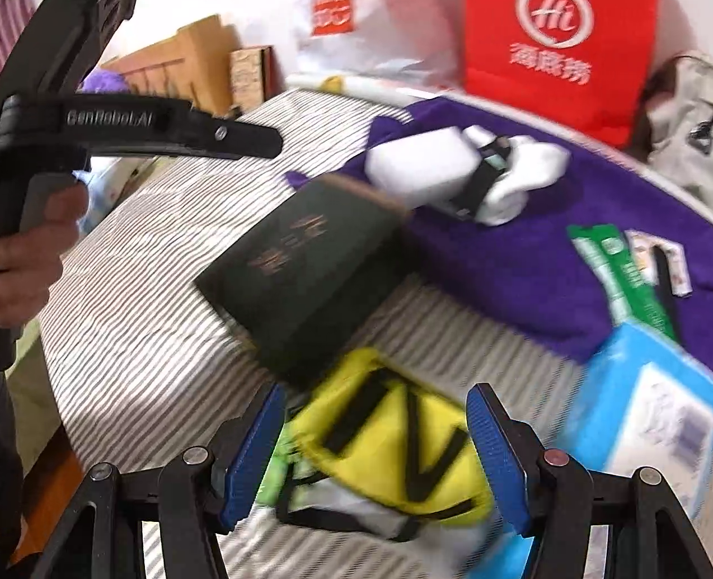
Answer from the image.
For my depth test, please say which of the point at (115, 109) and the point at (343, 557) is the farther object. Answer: The point at (343, 557).
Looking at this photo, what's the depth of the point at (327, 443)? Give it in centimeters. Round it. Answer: About 15 centimeters.
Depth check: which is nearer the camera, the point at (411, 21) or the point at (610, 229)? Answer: The point at (610, 229).
